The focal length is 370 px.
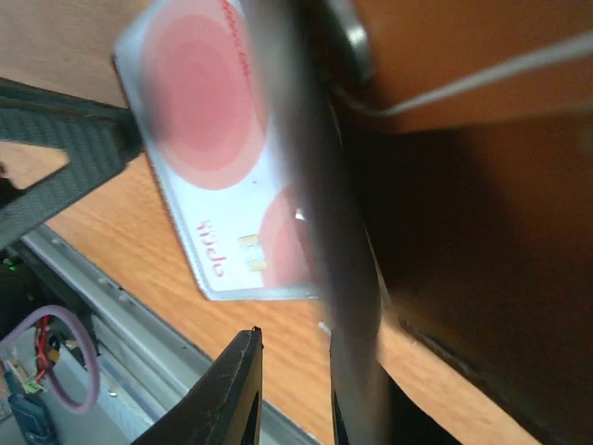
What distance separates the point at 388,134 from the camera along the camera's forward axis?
0.283 feet

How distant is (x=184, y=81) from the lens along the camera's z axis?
104mm

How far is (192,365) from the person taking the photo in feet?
0.694

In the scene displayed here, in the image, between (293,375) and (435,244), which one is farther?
(293,375)

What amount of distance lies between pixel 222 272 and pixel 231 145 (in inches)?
1.73

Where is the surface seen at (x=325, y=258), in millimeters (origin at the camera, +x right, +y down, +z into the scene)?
(8, 9, 91)

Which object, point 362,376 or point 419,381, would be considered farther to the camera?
point 419,381

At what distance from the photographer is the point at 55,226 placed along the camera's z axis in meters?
0.272

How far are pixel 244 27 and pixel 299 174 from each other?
37 mm

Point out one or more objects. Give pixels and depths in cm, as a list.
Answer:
- holder (482,278): 8.3 cm

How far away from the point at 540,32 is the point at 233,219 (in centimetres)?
8.3

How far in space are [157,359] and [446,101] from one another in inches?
8.60

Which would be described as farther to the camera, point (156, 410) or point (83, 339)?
point (83, 339)

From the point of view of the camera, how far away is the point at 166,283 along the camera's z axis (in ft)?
0.604

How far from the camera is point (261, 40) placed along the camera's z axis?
3.36 inches

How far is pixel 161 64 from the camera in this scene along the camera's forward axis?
107mm

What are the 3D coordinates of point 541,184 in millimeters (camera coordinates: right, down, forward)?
(48, -7, 69)

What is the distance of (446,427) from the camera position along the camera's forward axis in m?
0.102
